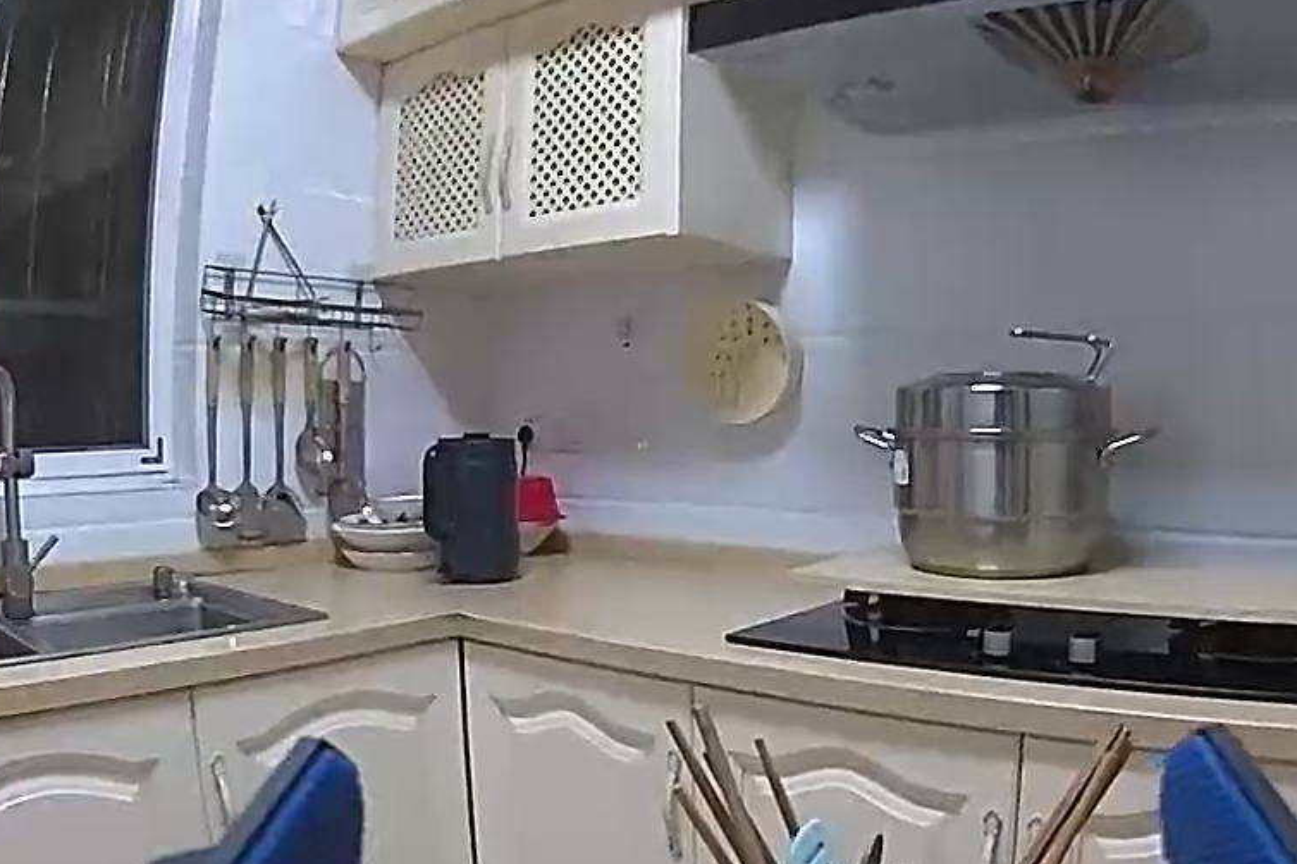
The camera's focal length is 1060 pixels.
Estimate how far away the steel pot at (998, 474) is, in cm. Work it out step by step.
Real span ≈ 29.5 cm
Opposite edges: (896, 519), (1110, 420)
Span in pixels = sqrt((1110 - 896)^2 + (519 - 420)^2) = 236 px
Distance from the camera = focal length * real span / span in pixels = 1060 * 29.5 / 236 = 132.5 cm
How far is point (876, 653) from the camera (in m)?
1.206
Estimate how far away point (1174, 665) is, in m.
1.085
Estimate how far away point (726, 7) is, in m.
1.275
